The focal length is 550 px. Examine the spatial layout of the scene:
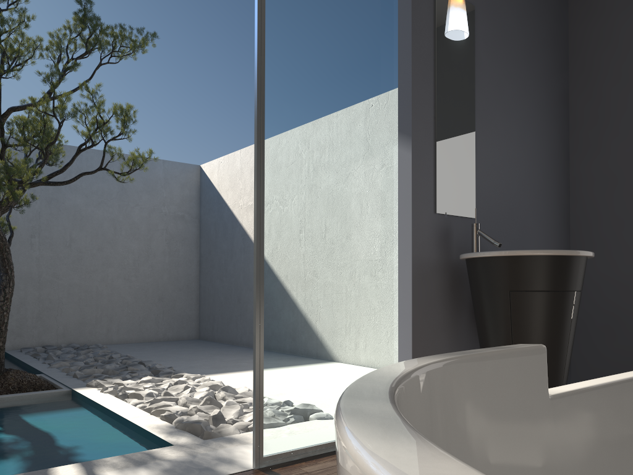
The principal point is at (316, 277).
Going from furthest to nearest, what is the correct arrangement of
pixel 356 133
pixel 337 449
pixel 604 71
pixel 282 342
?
pixel 604 71, pixel 356 133, pixel 282 342, pixel 337 449

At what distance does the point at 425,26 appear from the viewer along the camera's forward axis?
3.00m

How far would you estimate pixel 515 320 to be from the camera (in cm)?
260

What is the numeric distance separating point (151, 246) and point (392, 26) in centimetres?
599

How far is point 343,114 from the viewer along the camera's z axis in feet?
9.10

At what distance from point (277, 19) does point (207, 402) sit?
2.38 meters

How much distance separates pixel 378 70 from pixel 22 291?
6.03 meters

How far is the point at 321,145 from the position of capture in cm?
268

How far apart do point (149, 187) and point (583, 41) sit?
6.14 metres

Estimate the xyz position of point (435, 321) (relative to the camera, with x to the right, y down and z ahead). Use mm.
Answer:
(655, 243, 3010)

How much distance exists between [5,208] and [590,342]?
4.51 metres

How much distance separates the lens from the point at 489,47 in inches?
132

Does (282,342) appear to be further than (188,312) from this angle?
No

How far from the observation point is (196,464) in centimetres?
247

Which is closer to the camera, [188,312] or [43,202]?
[43,202]

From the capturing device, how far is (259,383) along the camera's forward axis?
243cm

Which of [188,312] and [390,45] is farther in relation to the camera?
[188,312]

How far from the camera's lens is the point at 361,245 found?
9.31 feet

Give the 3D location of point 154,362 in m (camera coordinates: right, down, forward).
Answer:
(-1.67, 0.88, 5.62)

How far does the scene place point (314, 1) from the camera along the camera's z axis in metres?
2.67

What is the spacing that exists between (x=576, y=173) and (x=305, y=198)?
7.65 ft

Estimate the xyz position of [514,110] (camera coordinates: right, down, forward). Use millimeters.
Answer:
(1275, -1073, 3518)

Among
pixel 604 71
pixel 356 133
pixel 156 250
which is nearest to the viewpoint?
pixel 356 133
